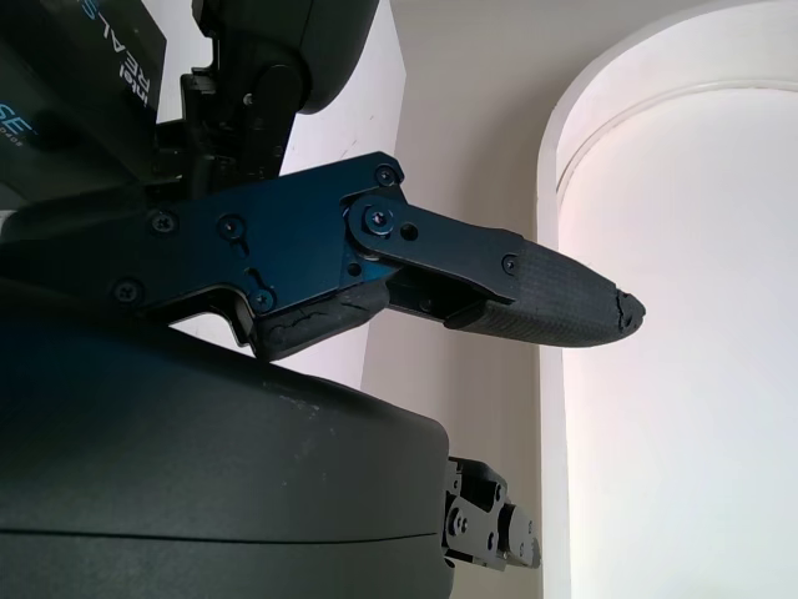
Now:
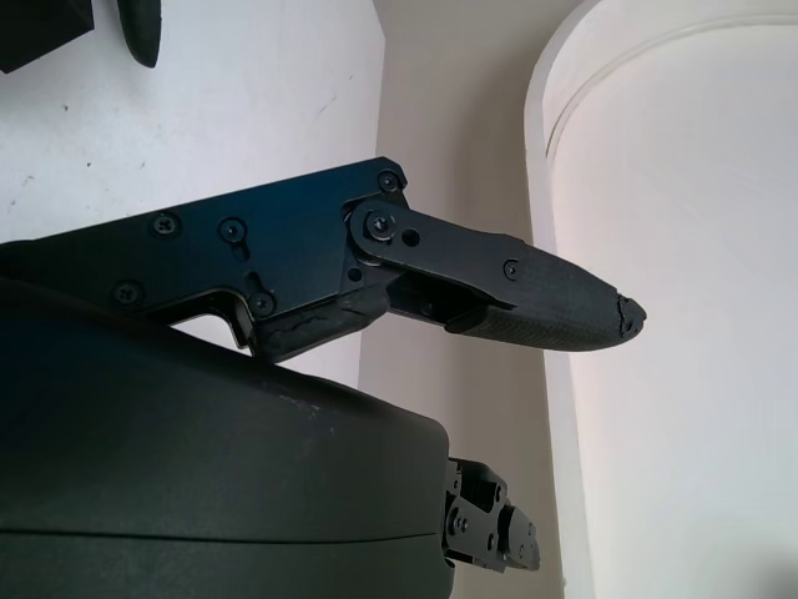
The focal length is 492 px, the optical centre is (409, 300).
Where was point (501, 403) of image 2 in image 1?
[498, 448]
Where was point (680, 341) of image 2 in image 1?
[676, 398]
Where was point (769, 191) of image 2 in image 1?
[771, 256]
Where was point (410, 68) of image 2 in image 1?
[423, 96]
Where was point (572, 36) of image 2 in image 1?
[589, 86]
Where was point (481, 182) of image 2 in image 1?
[489, 220]
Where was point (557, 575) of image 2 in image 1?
out of view
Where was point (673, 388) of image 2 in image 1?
[667, 445]
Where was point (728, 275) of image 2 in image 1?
[727, 336]
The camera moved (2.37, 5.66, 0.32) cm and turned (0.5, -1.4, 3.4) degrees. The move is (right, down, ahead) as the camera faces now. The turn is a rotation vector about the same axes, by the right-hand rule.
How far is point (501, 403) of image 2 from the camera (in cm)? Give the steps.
In image 1: (498, 448)
Lens distortion: small
With the camera's turn undone = (498, 448) rotated by (-0.5, 1.4, -3.4) degrees = (520, 447)
Disparity in y = 447 - 403 = 44 px
Pixels from centre = 447 - 300 = 147 px
Depth = (focal length * move down - pixels from centre * move ahead) / disparity = (492 * 5.66 - 147 * 0.32) / 44 = (2784.72 - 47.04) / 44 = 2737.68 / 44 = 62.2 cm
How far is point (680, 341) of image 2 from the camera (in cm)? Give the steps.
In image 1: (676, 398)
Lens distortion: small
With the camera's turn undone = (676, 398) rotated by (-0.5, 1.4, -3.4) degrees = (698, 387)
Disparity in y = 387 - 341 = 46 px
Pixels from centre = 387 - 300 = 87 px
Depth = (focal length * move down - pixels from centre * move ahead) / disparity = (492 * 5.66 - 87 * 0.32) / 46 = (2784.72 - 27.84) / 46 = 2756.88 / 46 = 59.9 cm
